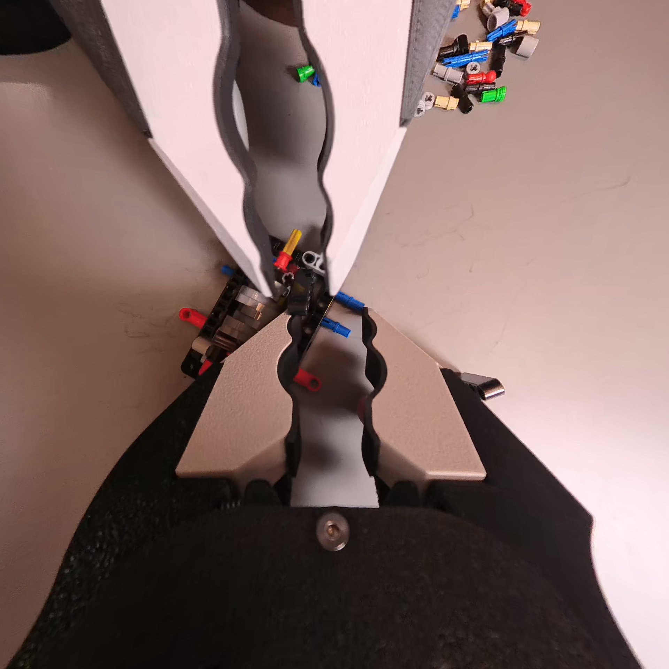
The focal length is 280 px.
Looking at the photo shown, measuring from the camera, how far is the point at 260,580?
4.4cm

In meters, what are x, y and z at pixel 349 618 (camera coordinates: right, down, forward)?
(0.002, 0.041, 0.040)

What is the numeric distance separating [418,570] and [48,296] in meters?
0.234

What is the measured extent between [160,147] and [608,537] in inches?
9.85

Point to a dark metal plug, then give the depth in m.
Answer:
(485, 385), 0.114 m

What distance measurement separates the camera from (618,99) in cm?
15.4

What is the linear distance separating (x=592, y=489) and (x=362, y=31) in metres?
0.210

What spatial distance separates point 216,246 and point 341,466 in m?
0.144

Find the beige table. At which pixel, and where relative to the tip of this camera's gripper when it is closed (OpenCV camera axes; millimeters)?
[525,235], offset (105, -40, 1)

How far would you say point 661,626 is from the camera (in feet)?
0.449

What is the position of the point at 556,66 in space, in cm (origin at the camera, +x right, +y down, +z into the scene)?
(12.5, -15.1, 15.8)

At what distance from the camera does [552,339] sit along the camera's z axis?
14.9cm

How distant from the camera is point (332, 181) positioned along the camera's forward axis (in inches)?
3.37

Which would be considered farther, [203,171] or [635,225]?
[635,225]

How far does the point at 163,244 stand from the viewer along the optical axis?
168 mm

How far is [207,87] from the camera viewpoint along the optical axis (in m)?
0.071

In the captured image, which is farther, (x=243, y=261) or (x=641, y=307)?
(x=641, y=307)

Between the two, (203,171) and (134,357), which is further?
(134,357)

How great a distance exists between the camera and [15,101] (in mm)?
181
